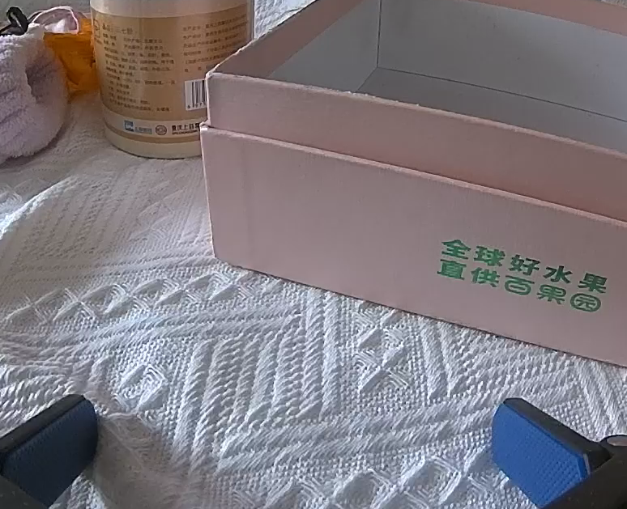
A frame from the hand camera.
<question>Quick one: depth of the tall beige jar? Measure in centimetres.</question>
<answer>about 23cm</answer>
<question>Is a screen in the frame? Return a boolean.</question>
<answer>false</answer>
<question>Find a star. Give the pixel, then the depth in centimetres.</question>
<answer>can't see any star</answer>
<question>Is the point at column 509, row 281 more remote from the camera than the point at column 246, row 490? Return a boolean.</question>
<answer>true</answer>
